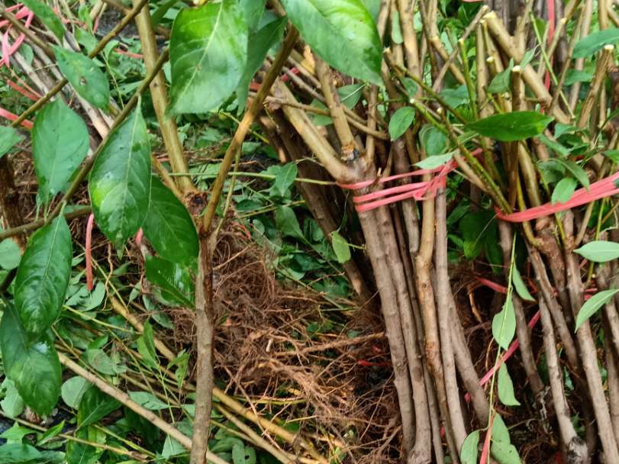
### Let me know whether the green leaf seen at (122, 180) exceeds 0.8 inches in width.
[A] Yes
[B] No
[A] Yes

### Can u tell how long the green leaf seen at (122, 180) is
[A] 4 inches
[B] 6 inches
[A] 4 inches

### Quick one: depth of the green leaf seen at (122, 180)?
[A] 65 inches
[B] 32 inches
[B] 32 inches

